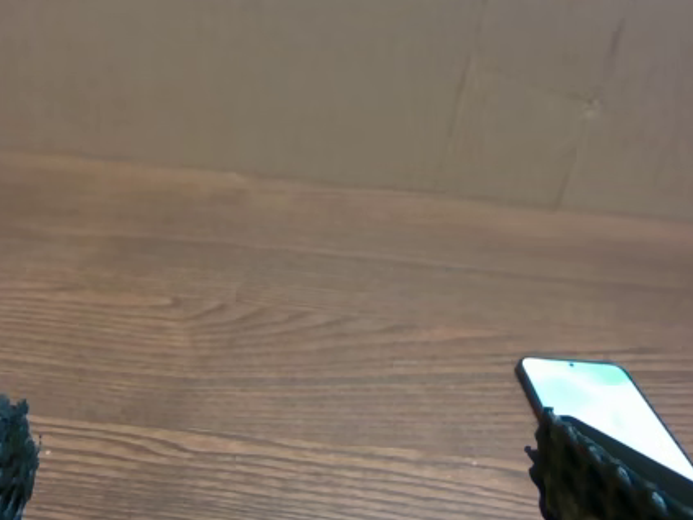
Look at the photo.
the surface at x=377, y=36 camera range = 22 inches
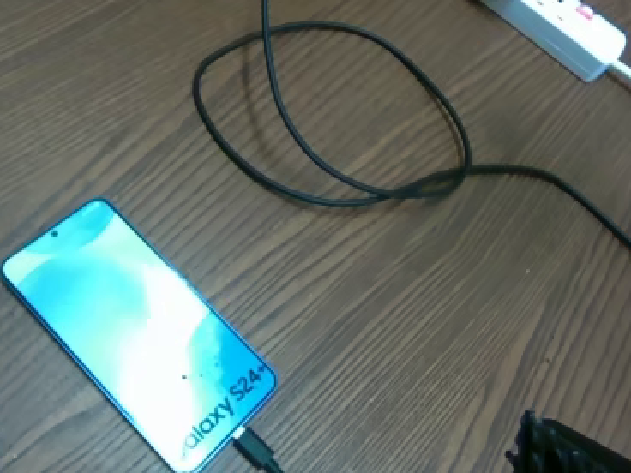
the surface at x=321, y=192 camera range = 15 inches
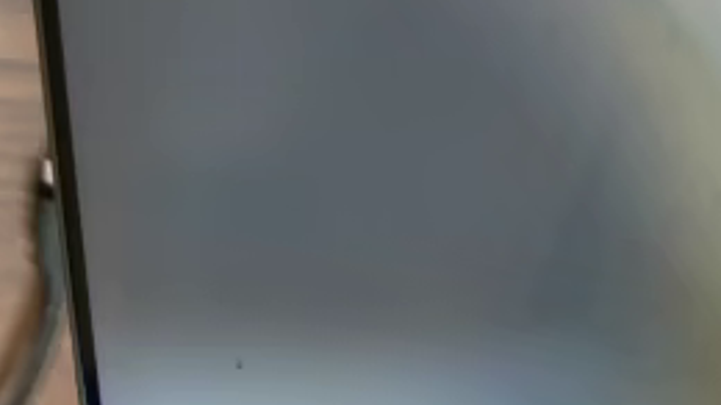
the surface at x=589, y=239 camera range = 3 inches
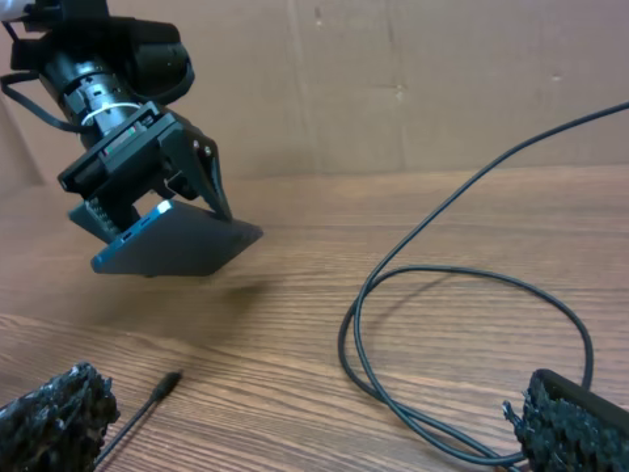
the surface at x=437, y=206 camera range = 21 inches
